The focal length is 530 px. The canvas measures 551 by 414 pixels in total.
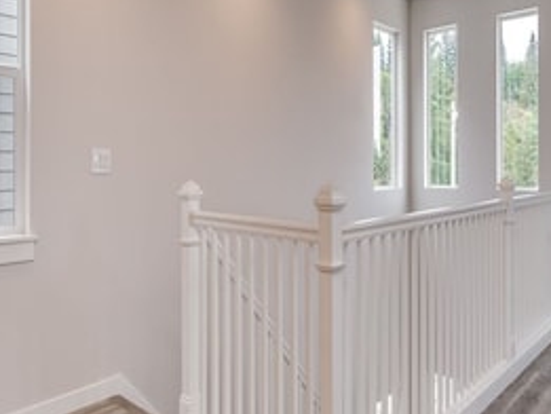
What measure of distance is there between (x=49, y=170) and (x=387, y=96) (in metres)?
3.64

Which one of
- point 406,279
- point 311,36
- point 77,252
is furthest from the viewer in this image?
point 311,36

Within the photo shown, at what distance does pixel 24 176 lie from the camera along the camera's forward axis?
8.41 feet

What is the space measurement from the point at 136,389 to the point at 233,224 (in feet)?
4.48

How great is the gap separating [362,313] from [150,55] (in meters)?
1.91

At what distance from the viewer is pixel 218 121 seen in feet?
11.3

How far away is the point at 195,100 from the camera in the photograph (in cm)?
327

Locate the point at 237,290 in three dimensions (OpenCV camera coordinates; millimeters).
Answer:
(-147, 336, 2222)

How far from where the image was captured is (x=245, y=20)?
360 cm

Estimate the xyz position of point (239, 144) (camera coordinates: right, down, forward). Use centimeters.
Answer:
(-23, -44, 361)

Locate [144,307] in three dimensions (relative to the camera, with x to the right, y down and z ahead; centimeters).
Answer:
(-72, 55, 306)

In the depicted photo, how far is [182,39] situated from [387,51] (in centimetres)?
277

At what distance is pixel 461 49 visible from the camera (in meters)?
5.01

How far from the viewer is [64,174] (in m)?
2.69

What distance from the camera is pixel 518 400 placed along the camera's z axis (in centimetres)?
288

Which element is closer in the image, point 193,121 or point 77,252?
point 77,252

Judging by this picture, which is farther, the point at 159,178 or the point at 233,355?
the point at 159,178

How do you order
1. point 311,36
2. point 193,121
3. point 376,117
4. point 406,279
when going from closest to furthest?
point 406,279 → point 193,121 → point 311,36 → point 376,117

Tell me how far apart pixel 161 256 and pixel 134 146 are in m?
0.66

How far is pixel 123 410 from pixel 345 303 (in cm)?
148

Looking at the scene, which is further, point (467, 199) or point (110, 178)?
point (467, 199)

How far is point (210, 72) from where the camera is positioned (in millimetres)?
3359

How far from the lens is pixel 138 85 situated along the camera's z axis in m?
2.96
